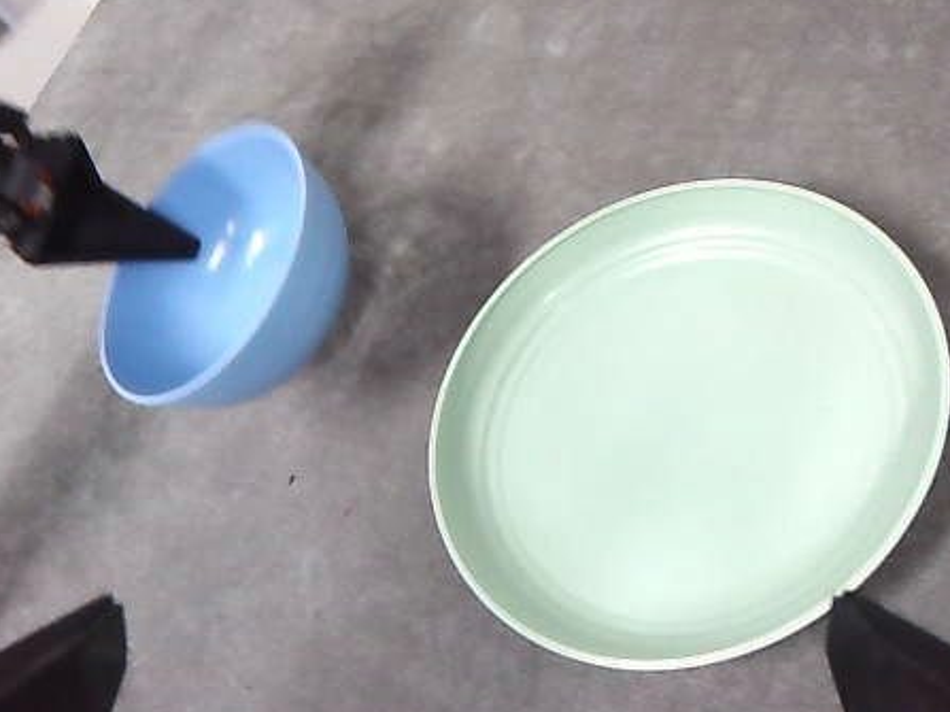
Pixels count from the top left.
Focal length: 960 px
Operator: Which side of the plate near x=693, y=409 are the jaws on in the picture, left or right?
Robot: left
Operator: Is the blue bowl near x=215, y=328 found to the left or right of the plate near x=693, y=409 in this wrist-cam image?
Robot: left
Operator: Would 20 cm of travel straight ahead put the fingertips short of the blue bowl near x=215, y=328? Answer yes or no.
Robot: Yes.
Operator: After a forward step of 40 cm, would the gripper's fingertips sit short of the plate near x=693, y=409? Answer yes or no.
Robot: No.
